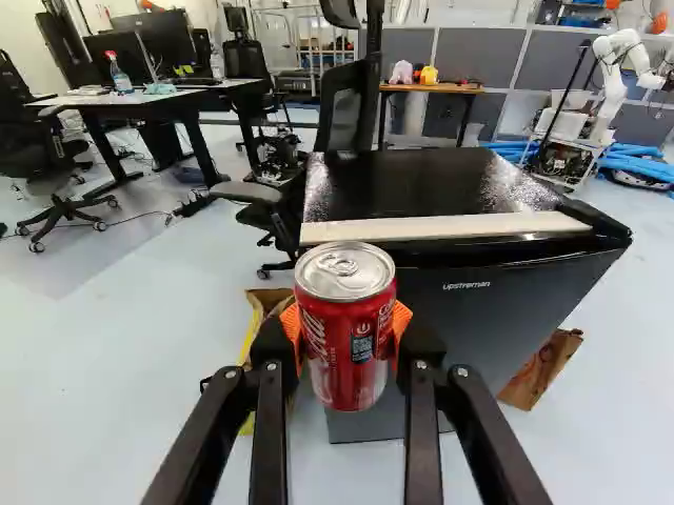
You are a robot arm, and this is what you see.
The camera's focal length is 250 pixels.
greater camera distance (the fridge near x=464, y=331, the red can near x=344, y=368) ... the fridge
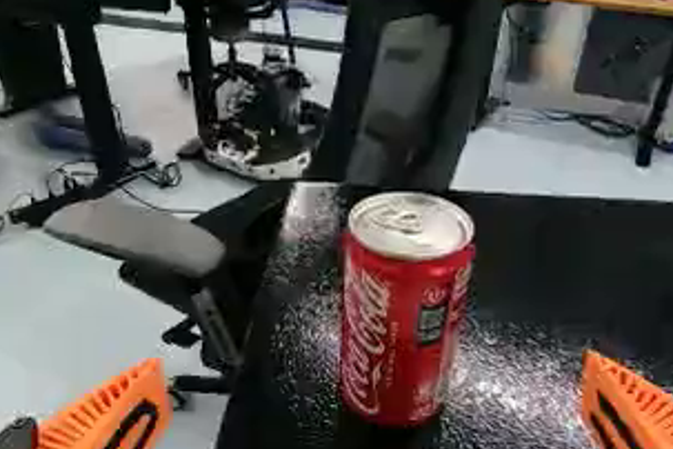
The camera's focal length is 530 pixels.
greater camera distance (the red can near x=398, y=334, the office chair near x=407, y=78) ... the office chair
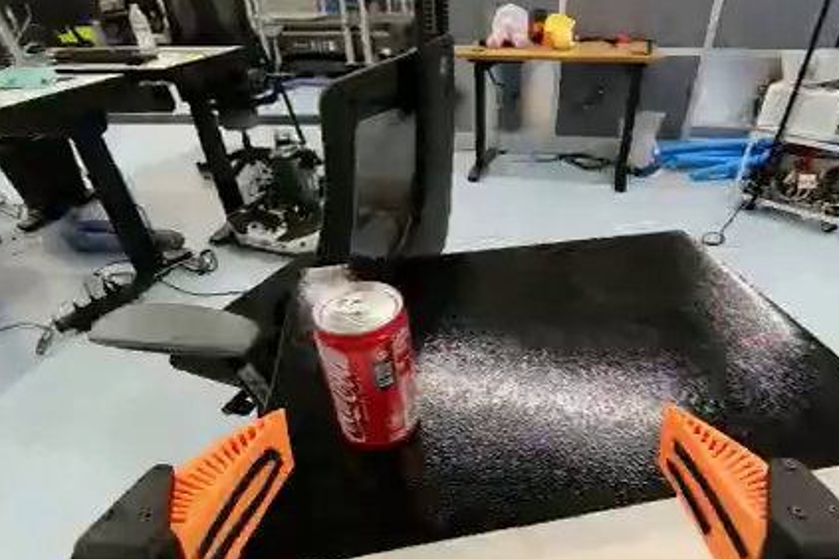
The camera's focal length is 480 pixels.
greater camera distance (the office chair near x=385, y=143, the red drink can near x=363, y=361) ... the office chair
